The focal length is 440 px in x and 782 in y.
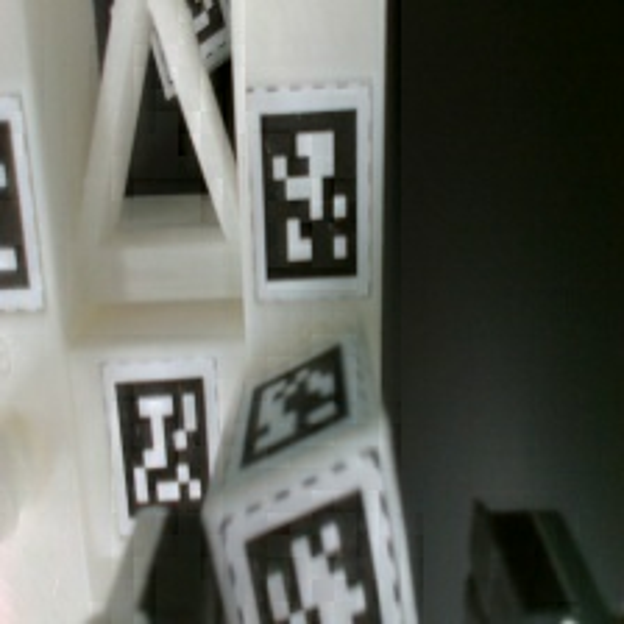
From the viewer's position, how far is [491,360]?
8.23 inches

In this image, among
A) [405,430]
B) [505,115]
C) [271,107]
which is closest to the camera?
[271,107]

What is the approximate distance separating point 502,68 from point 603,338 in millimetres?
90

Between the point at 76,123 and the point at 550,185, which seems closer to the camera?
the point at 76,123

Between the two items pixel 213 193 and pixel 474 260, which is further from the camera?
pixel 474 260

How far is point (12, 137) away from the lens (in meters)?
0.085

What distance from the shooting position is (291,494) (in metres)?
0.068

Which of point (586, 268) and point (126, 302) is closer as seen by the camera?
point (126, 302)

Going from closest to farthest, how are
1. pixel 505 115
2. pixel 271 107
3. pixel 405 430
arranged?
pixel 271 107, pixel 505 115, pixel 405 430

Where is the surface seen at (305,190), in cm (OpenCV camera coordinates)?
(-0.2, -1.3, 8.9)

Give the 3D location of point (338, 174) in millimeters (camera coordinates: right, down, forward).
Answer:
(4, -15, 88)

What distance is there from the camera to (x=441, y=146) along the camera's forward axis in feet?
0.624

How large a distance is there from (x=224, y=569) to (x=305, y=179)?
4.4 centimetres

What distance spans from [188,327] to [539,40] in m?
0.163

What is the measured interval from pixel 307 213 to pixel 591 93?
161 millimetres

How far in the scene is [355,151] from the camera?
8.8 cm

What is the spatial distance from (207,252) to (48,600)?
60 mm

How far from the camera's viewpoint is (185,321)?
0.320 feet

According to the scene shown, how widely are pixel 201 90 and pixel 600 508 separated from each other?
0.231 meters

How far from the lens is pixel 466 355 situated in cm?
20.8

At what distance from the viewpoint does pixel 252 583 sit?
7.0 cm

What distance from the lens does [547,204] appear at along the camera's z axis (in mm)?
197

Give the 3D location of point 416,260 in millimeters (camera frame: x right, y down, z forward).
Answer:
(45, -12, 199)
